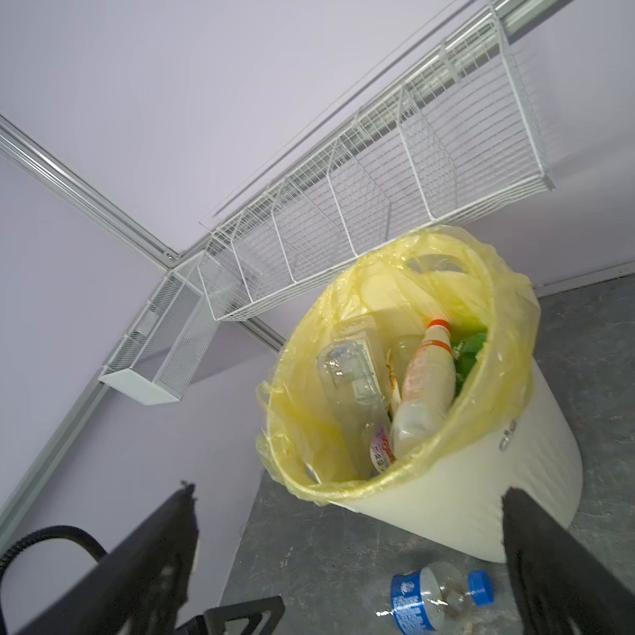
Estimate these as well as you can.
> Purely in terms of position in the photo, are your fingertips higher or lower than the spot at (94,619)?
Higher
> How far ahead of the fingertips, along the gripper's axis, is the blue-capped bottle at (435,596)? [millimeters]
160 millimeters
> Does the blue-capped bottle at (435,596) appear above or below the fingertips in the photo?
Below
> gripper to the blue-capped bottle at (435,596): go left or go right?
Right
